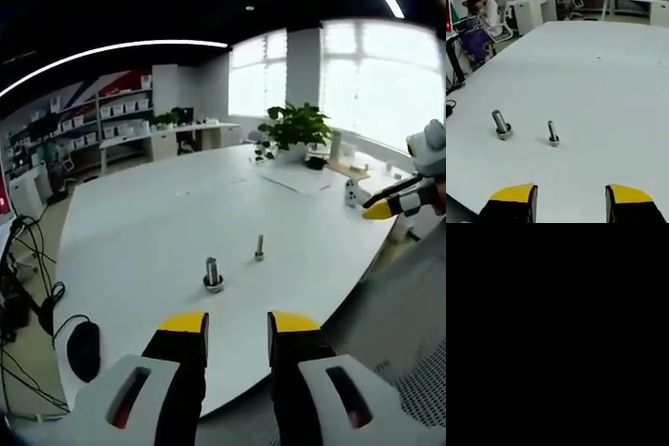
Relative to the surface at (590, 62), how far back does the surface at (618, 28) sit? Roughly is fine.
12 inches
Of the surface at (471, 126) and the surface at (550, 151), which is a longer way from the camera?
the surface at (471, 126)
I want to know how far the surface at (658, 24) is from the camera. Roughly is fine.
94 inches
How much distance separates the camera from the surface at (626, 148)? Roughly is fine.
13 inches
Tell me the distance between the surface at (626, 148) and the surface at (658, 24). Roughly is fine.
118 inches
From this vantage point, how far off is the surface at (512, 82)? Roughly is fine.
23 inches
